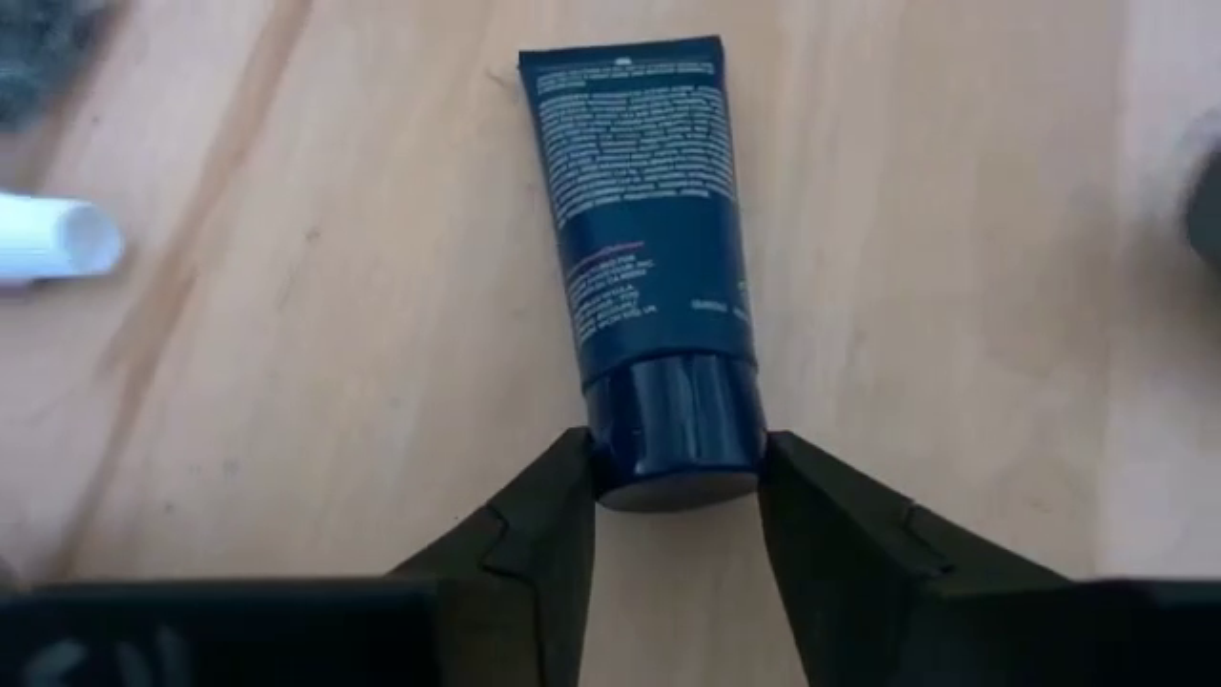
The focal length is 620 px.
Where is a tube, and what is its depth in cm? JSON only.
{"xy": [630, 107], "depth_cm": 11.5}
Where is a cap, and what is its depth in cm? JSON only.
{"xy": [676, 411], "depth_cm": 9.2}
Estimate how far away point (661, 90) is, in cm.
11.6
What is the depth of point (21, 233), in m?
0.120
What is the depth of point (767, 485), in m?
0.096
